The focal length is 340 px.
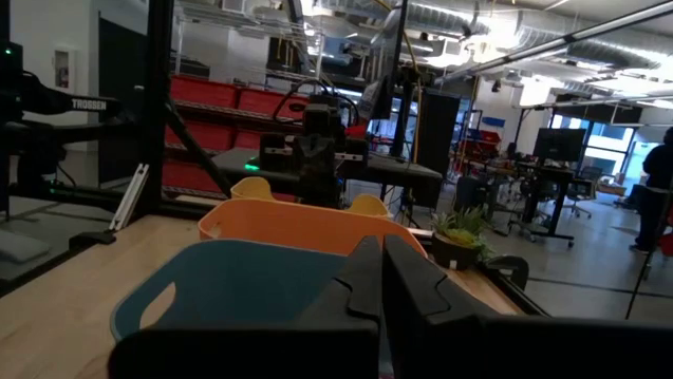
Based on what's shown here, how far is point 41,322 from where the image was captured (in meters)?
0.362

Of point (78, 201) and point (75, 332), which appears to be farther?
point (78, 201)

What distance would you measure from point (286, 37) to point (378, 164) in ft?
12.875

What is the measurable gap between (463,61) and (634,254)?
11.457 feet

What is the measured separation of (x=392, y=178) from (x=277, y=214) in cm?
64.1

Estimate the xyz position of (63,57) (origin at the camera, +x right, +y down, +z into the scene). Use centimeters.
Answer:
(-289.4, -140.0, 363.2)

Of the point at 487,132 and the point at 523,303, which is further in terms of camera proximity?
the point at 487,132

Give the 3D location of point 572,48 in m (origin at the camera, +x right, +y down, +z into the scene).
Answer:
(3.028, -1.818, 4.349)

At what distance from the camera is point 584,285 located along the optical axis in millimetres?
3082

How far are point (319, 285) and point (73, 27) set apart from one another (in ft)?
15.356

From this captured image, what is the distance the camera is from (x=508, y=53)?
4839 millimetres

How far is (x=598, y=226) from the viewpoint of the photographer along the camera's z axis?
5.124 meters

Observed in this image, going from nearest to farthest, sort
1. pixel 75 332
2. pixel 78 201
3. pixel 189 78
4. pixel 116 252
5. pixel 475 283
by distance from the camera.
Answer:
pixel 75 332 → pixel 116 252 → pixel 475 283 → pixel 78 201 → pixel 189 78

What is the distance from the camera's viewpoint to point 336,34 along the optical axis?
4.682 meters

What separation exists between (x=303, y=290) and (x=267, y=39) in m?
4.791

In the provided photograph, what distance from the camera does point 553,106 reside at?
16.713 ft

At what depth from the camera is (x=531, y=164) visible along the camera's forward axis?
4373 mm

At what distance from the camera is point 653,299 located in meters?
2.989

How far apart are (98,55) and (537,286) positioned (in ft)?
15.114

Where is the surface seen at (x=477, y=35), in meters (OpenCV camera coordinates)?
(1.878, -2.060, 4.551)

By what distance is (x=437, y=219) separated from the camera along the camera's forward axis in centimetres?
75.0

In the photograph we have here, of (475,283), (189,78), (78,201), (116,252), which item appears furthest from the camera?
(189,78)

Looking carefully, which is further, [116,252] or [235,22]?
[235,22]
